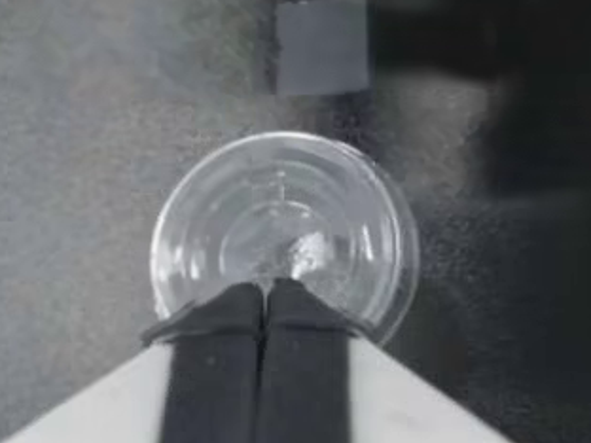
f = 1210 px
I'd like the distance from the camera to the spot at 309,80.
A. 49 centimetres B. 25 centimetres C. 99 centimetres D. 199 centimetres

B

I'd like the distance from the camera to the spot at 188,48.
A. 14 centimetres B. 25 centimetres

B

I'd like the distance from the camera to the spot at 84,218.
A. 18 centimetres B. 25 centimetres

B

I'd like the distance from the camera to the spot at 17,271.
A. 94 centimetres B. 48 centimetres C. 25 centimetres

C

I'd like the distance from the camera to the spot at 88,192.
A. 61 centimetres B. 39 centimetres C. 25 centimetres

C

I'd like the distance from the camera to the spot at 133,163.
A. 11 centimetres B. 25 centimetres C. 16 centimetres D. 38 centimetres

B

Depth to the spot at 36,298, please.
A. 15 centimetres B. 25 centimetres

B

